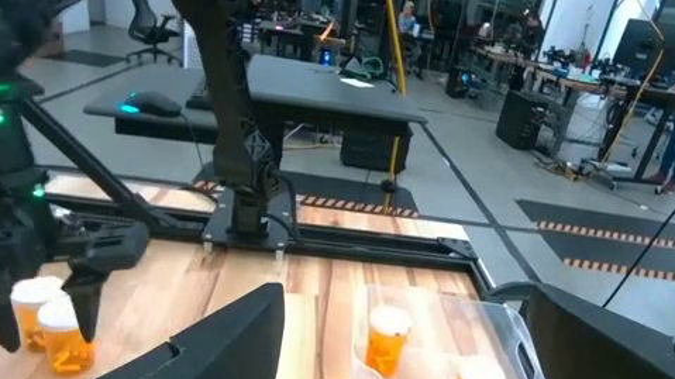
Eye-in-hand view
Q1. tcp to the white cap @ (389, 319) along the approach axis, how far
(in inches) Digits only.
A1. 13.3

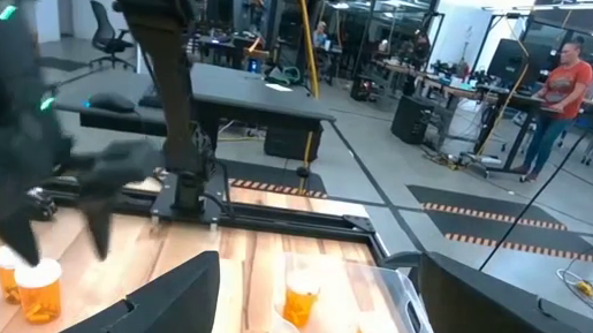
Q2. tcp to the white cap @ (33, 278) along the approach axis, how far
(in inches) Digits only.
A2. 10.5

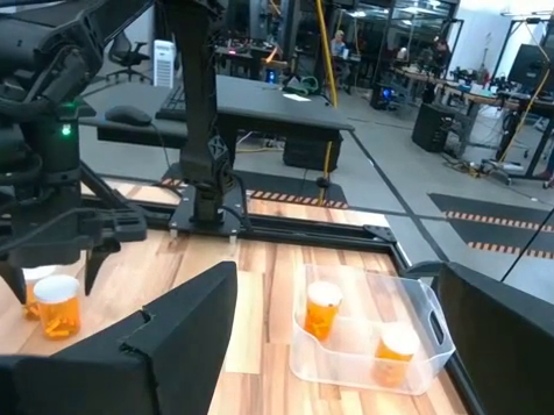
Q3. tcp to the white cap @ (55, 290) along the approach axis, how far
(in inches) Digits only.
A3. 10.7

